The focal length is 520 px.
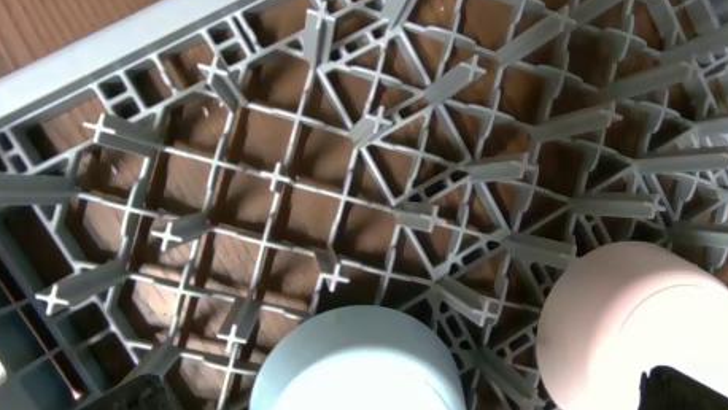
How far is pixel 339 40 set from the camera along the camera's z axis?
1.083ft

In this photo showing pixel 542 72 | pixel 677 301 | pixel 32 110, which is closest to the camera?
pixel 677 301

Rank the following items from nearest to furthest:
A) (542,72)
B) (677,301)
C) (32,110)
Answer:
(677,301) → (32,110) → (542,72)

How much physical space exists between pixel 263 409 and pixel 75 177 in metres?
0.177

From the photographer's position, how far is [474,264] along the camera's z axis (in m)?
0.339

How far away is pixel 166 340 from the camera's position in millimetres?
313

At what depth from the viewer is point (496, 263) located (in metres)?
0.343

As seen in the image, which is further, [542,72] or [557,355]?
[542,72]

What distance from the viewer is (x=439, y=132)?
338 millimetres

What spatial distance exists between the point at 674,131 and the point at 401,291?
0.750 ft

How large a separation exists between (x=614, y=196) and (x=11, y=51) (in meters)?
0.362

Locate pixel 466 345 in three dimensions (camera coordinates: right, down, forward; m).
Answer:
(0.069, 0.094, 0.340)

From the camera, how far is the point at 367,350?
251 millimetres

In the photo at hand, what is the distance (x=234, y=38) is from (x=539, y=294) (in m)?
0.256

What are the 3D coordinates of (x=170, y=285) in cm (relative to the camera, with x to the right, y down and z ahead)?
(-11.6, 4.9, 31.7)

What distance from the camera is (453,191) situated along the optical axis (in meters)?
0.337

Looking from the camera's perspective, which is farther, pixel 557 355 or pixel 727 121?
pixel 727 121

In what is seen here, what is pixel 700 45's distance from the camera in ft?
1.062

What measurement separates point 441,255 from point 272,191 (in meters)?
0.116

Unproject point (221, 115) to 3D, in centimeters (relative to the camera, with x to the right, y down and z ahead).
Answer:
(-8.7, -5.5, 32.6)

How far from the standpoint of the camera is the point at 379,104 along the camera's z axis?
1.098ft

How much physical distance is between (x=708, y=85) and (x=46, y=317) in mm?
460

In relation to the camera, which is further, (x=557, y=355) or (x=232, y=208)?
(x=232, y=208)
